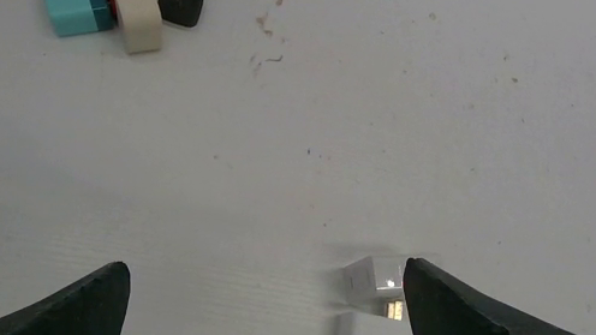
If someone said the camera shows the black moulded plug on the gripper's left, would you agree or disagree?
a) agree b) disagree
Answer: a
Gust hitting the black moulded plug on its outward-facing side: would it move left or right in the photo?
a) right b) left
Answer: a
